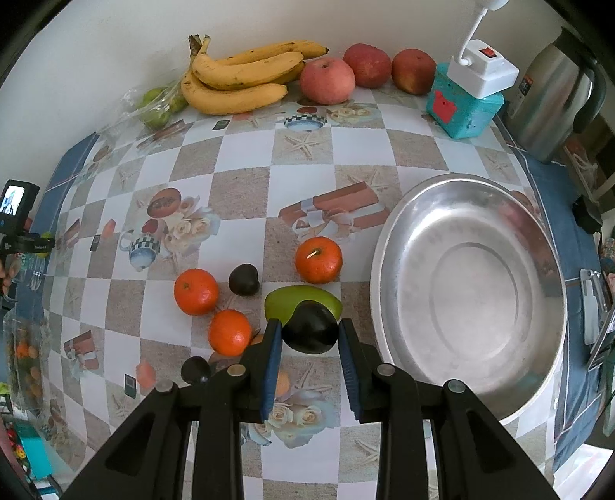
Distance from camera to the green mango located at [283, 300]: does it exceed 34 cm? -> no
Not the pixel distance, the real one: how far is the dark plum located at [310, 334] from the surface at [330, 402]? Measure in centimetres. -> roughly 10 cm
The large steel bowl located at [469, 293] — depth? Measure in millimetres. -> roughly 184 mm
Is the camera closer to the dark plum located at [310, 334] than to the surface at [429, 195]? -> yes
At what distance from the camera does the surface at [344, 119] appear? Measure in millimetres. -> roughly 268 mm
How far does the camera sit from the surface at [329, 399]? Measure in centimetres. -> roughly 16 cm
